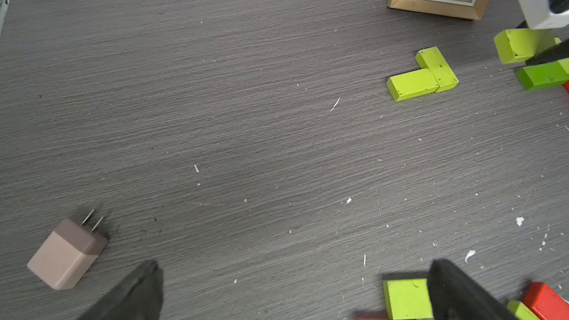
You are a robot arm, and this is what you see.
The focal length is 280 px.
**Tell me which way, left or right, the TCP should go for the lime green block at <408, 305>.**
right

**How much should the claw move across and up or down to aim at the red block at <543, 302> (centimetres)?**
23.6 centimetres to the right, 17.1 centimetres down

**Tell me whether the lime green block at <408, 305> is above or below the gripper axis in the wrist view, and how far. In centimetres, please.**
16.7 centimetres down

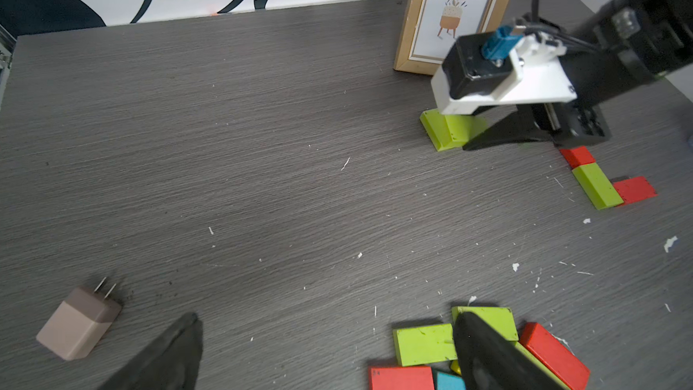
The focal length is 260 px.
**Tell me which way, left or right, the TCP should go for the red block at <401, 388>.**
right

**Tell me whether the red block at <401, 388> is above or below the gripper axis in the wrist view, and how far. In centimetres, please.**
18.2 centimetres down

